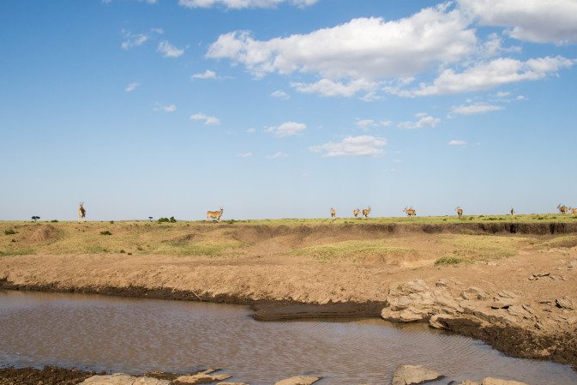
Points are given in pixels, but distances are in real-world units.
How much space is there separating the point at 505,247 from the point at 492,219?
2312 centimetres

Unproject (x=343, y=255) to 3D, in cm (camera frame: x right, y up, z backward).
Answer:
(371, -428, -3466)

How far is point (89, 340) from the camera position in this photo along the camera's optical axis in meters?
19.5

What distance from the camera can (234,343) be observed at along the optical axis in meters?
18.6

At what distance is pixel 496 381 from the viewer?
11.0 meters

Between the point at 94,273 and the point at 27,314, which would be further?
the point at 94,273

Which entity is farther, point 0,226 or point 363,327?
point 0,226

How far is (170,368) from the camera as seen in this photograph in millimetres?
15882

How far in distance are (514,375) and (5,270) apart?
1312 inches

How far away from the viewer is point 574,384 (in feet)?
42.8

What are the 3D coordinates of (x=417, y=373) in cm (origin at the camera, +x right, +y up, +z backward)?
(355, -495, -1390)

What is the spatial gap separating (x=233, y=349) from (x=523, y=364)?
9.31 meters

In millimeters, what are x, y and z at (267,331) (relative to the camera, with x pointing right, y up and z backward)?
(-790, -5505, -20469)

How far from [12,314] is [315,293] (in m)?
14.2

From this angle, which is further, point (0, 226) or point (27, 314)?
point (0, 226)

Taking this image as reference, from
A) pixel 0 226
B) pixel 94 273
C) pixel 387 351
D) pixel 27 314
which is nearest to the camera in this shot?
pixel 387 351

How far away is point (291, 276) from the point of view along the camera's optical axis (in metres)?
28.0

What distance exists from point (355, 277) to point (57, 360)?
1556 cm

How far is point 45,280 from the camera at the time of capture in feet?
109

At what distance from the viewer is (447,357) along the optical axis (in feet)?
53.6

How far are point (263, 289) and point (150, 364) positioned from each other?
37.0 ft

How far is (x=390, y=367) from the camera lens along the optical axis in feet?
50.5

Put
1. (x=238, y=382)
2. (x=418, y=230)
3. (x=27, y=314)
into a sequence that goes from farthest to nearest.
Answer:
(x=418, y=230), (x=27, y=314), (x=238, y=382)
